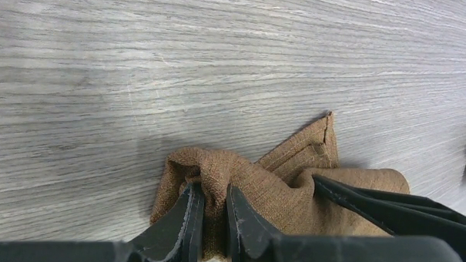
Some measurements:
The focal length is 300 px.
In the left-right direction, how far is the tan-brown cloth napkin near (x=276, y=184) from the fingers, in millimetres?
36 millimetres to the right.
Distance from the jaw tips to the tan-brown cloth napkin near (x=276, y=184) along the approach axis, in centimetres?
About 1.6 centimetres.
